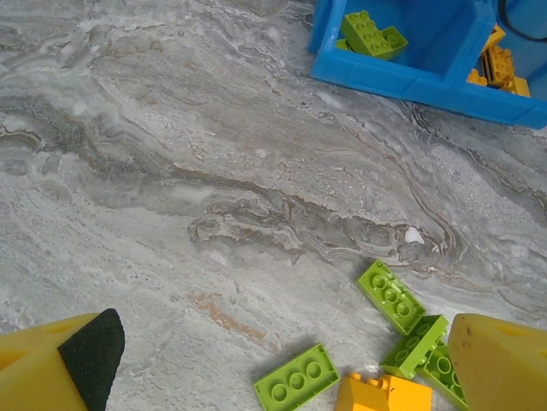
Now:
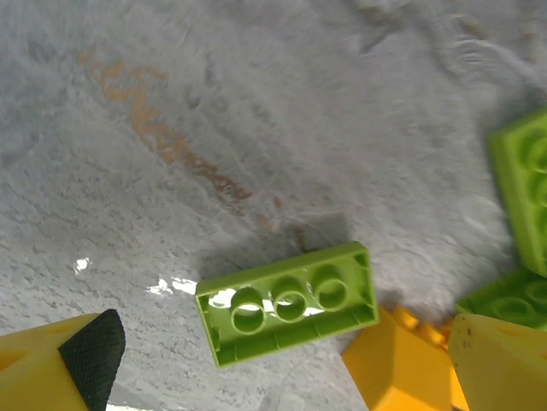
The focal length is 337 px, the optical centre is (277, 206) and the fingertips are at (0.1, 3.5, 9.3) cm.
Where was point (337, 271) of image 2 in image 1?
[313, 359]
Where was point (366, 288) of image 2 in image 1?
[329, 364]
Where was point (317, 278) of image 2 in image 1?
[305, 364]
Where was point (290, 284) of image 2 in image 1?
[294, 371]
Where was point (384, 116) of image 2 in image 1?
[310, 286]
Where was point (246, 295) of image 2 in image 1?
[275, 383]
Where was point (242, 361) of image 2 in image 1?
out of view
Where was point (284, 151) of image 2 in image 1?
[274, 312]
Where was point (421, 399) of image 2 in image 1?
[371, 407]
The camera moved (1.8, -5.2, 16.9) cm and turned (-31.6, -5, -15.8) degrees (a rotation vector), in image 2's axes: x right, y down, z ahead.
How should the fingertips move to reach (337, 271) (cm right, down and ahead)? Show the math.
Same point in image 1: (313, 359)
Lens distortion: small
Corrected for the turn = (313, 359) rotated by (31.6, 5, 15.8) degrees = (324, 174)
Parallax in y = 174 - 271 = -97 px
Pixels from centre = 174 - 206 = -32 px
Depth = (focal length × move down - pixels from centre × move ahead) / parallax = (337 × (-5.2) - (-32) × 16.9) / (-97) = (-1752.4 - (-540.8)) / (-97) = -1211.6 / (-97) = 12.5 cm
Right of the camera = (x - centre x) × depth / focal length = (337 - 277) × 12.5 / 337 = 2.2 cm
Down from the camera = (y - centre y) × depth / focal length = (271 - 206) × 12.5 / 337 = 2.4 cm
Offset = (right, down, depth) - fingertips = (2.2, 2.4, 12.5) - (0.1, 3.5, 9.3) = (2.1, -1.1, 3.2) cm
Is that point where the fingertips would close? no
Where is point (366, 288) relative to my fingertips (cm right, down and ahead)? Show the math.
Same point in image 1: (329, 364)
Lens distortion: small
Corrected for the turn = (329, 364) rotated by (31.6, 5, 15.8) degrees = (336, 182)
Parallax in y = 182 - 288 = -106 px
Pixels from centre = 182 - 206 = -24 px
Depth = (focal length × move down - pixels from centre × move ahead) / parallax = (337 × (-5.2) - (-24) × 16.9) / (-106) = (-1752.4 - (-405.6)) / (-106) = -1346.8 / (-106) = 12.7 cm
Right of the camera = (x - centre x) × depth / focal length = (366 - 277) × 12.7 / 337 = 3.4 cm
Down from the camera = (y - centre y) × depth / focal length = (288 - 206) × 12.7 / 337 = 3.1 cm
Offset = (right, down, depth) - fingertips = (3.4, 3.1, 12.7) - (0.1, 3.5, 9.3) = (3.3, -0.4, 3.4) cm
Is that point where the fingertips would close? no
